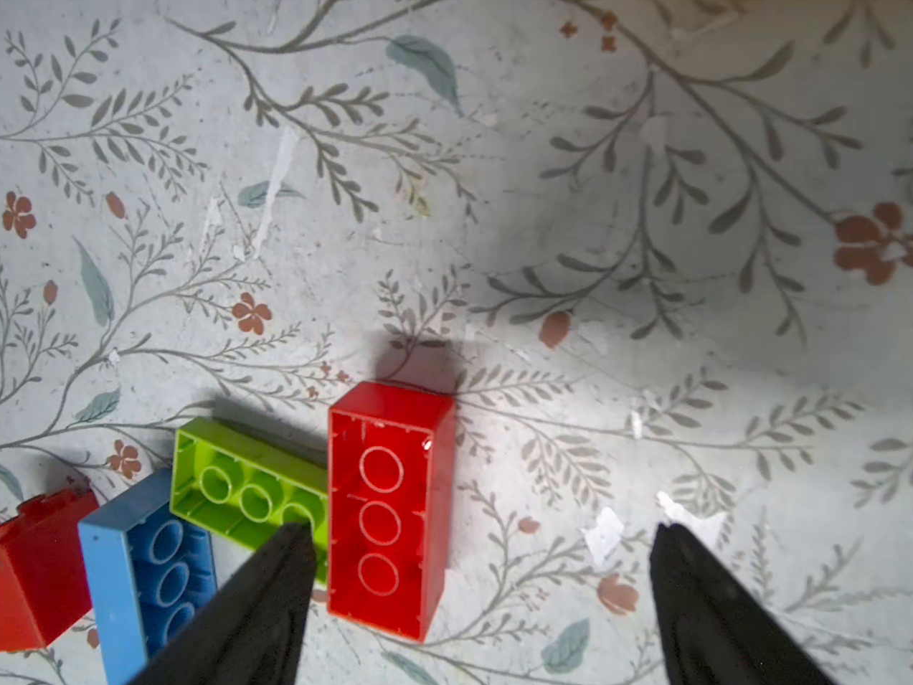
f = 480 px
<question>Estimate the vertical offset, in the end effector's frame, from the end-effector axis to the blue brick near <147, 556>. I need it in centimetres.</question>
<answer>Down: 6.4 cm</answer>
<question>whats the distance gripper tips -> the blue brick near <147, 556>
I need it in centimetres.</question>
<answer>13.9 cm</answer>
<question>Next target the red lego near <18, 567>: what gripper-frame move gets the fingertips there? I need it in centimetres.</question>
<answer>Left: 16.6 cm / down: 7.4 cm / forward: 4.5 cm</answer>
